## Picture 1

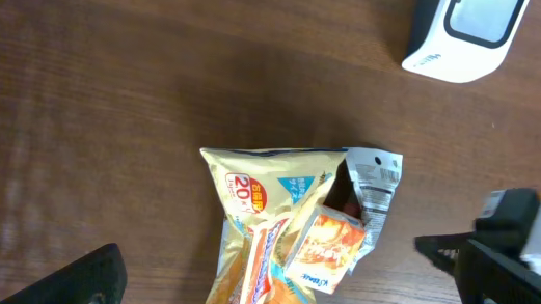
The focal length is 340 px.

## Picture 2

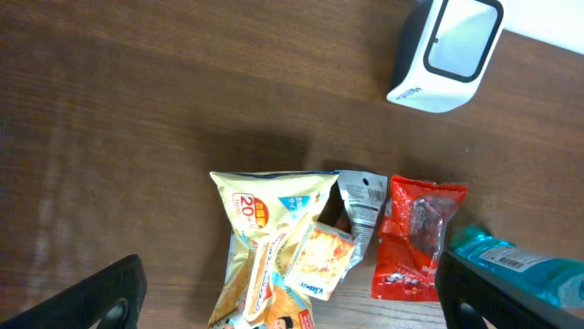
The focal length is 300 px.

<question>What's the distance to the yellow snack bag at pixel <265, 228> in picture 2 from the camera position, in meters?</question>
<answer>0.274 meters</answer>
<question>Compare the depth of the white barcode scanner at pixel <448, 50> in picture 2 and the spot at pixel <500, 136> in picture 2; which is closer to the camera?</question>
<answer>the white barcode scanner at pixel <448, 50> in picture 2</answer>
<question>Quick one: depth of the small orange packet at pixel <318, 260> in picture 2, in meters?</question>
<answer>0.310 meters</answer>
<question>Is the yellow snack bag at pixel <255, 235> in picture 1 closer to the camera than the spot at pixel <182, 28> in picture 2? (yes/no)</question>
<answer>yes</answer>
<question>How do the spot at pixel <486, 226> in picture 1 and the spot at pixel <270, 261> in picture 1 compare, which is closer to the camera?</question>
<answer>the spot at pixel <486, 226> in picture 1</answer>
